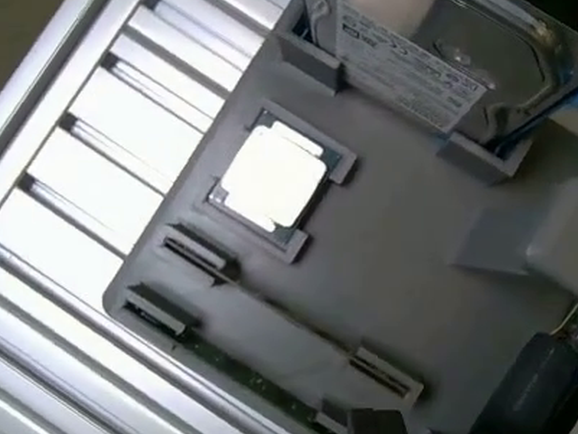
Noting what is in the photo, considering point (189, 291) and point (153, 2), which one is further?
point (153, 2)

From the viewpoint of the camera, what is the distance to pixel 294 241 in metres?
0.283

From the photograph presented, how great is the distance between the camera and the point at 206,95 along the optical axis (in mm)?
310

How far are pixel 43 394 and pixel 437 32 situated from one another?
269mm

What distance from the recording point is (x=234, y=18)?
0.311 metres

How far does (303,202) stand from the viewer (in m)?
0.281

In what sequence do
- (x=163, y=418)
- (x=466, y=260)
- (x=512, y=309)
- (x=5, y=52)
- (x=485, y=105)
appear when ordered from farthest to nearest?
(x=5, y=52) → (x=163, y=418) → (x=512, y=309) → (x=466, y=260) → (x=485, y=105)

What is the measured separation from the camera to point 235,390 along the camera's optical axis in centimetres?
28.4

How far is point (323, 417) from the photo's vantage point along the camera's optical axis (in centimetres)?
26.6

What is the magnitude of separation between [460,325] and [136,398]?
0.174m

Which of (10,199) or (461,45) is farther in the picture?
(10,199)

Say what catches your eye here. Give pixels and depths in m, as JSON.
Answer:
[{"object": "square processor", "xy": [276, 178], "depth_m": 0.282}]

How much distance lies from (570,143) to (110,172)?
0.245 metres

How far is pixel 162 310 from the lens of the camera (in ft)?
0.905

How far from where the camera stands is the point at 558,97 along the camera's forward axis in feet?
0.566

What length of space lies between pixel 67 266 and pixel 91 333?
38 mm

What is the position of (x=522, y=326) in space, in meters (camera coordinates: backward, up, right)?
(-0.280, -0.056, 0.119)

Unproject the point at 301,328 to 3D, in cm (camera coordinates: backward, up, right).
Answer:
(-27.4, -5.3, 0.7)
